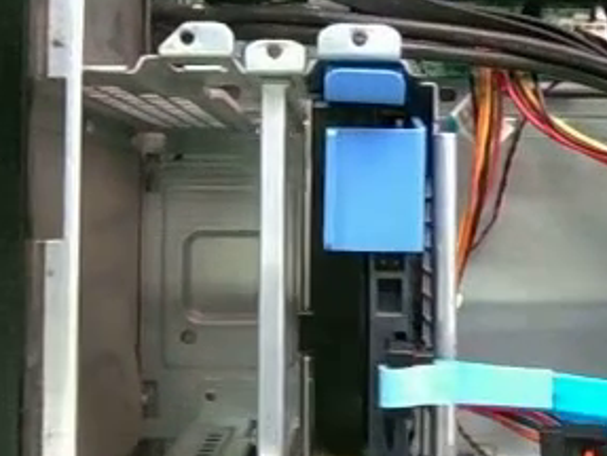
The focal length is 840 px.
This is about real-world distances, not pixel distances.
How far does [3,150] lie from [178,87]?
61 millimetres

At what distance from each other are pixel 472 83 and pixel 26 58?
14.3 centimetres

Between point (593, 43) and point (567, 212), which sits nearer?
point (593, 43)

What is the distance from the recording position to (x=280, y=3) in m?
0.256

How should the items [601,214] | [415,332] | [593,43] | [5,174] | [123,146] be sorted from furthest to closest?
[601,214], [123,146], [593,43], [415,332], [5,174]

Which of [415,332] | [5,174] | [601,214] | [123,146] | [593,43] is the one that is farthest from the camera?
[601,214]

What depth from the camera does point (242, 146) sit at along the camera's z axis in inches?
12.93

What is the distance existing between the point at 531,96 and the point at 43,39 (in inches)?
5.81

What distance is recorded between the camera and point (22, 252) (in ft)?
0.535

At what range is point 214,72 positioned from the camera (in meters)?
0.196

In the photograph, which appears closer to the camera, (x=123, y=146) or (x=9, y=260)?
(x=9, y=260)

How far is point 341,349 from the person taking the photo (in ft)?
0.591

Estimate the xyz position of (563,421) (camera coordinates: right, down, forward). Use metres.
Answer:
(0.057, 0.042, 0.179)

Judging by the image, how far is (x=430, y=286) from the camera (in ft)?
0.607

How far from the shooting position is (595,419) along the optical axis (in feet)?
0.567

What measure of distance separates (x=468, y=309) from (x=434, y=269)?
0.150m

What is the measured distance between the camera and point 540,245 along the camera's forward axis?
0.327 m

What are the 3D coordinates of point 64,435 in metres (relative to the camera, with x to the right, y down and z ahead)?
(-0.046, 0.040, 0.169)

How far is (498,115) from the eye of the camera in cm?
25.2

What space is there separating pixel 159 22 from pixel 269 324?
163mm

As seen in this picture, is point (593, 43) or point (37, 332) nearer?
point (37, 332)

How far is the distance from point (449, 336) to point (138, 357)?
17.1 centimetres

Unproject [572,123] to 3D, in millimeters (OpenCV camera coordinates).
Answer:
(108, -42, 325)
